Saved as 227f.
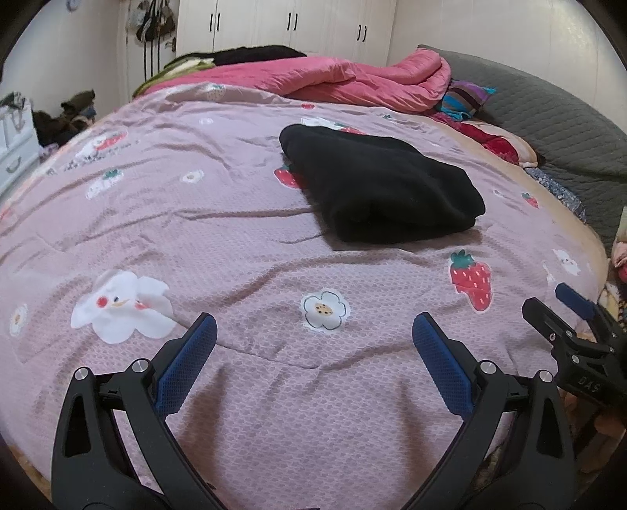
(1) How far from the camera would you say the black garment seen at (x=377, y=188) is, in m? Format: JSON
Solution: {"value_m": 0.193}
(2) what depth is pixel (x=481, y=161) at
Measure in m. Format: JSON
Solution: {"value_m": 0.496}
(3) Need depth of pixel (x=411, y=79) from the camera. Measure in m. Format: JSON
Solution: {"value_m": 1.109}
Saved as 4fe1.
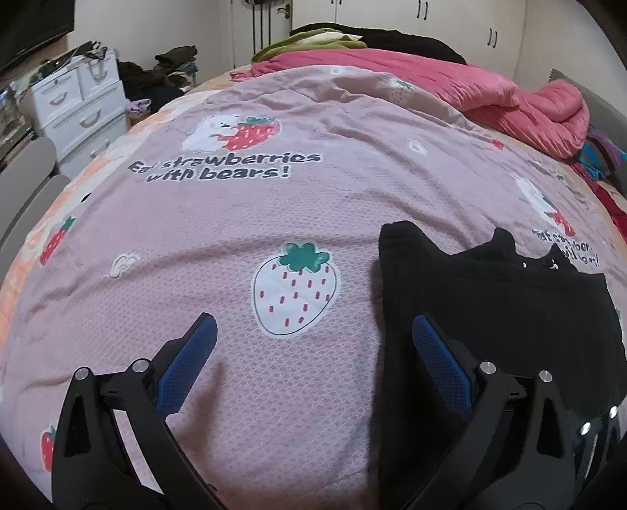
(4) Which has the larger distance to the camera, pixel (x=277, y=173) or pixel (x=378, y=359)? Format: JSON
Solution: {"value": "pixel (x=277, y=173)"}
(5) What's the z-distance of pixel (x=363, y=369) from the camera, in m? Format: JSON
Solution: {"value_m": 0.134}
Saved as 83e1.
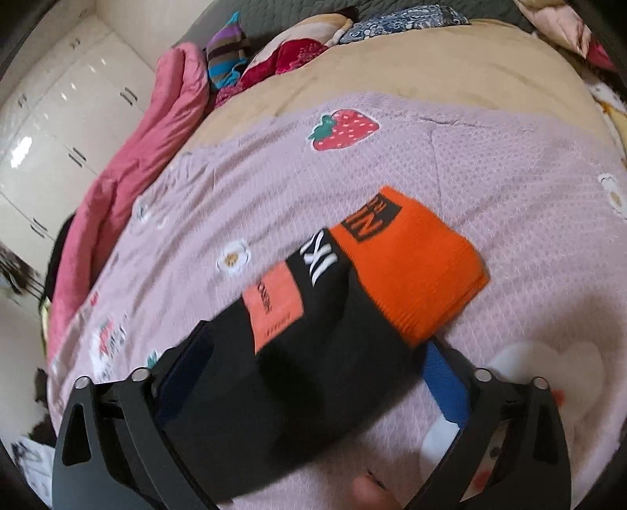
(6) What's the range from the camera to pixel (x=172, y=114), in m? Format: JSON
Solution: {"value_m": 0.769}
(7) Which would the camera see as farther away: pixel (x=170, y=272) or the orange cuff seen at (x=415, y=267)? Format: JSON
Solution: {"value": "pixel (x=170, y=272)"}
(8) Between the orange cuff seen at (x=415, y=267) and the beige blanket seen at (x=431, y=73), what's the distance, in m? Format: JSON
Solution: {"value_m": 0.263}
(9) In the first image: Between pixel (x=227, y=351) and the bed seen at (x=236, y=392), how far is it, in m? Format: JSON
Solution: {"value_m": 0.027}
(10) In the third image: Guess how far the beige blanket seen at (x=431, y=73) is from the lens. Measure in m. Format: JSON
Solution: {"value_m": 0.195}
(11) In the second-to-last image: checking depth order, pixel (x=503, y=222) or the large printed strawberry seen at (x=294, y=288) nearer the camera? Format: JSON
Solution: {"value": "large printed strawberry seen at (x=294, y=288)"}
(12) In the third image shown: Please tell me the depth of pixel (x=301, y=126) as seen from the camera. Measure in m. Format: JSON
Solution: {"value_m": 0.234}
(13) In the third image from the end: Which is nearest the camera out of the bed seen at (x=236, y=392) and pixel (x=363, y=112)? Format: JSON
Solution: {"value": "bed seen at (x=236, y=392)"}
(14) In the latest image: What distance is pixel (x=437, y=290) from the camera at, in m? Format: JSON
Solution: {"value_m": 0.082}
